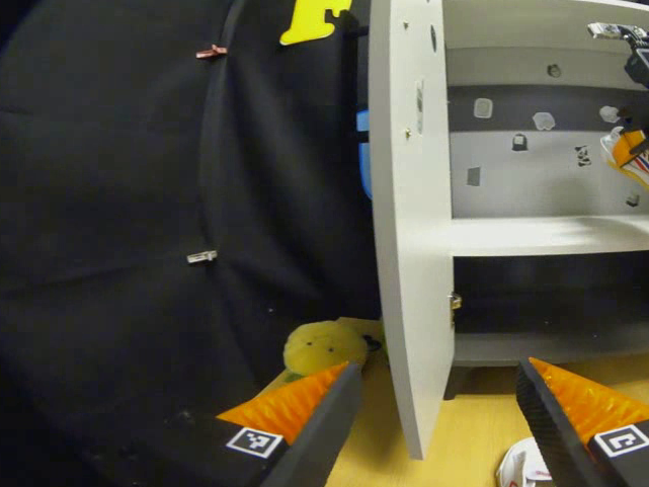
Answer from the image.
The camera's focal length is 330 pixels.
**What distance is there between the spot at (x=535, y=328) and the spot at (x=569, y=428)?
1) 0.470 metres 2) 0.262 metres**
1) 0.470 metres

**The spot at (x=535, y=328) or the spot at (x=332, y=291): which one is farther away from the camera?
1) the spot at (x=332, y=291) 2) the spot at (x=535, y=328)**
1) the spot at (x=332, y=291)

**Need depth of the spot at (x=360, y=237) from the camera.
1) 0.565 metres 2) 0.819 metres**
2) 0.819 metres

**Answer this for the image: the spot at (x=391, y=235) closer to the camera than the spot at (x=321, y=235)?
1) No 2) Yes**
2) Yes

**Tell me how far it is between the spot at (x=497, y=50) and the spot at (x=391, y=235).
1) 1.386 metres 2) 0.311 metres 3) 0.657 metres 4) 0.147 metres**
3) 0.657 metres

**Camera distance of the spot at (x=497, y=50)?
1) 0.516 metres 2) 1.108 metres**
1) 0.516 metres

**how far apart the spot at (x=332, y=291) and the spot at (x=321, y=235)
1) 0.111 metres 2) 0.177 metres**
2) 0.177 metres

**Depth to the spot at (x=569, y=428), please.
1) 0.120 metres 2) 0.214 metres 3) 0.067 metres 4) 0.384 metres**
3) 0.067 metres

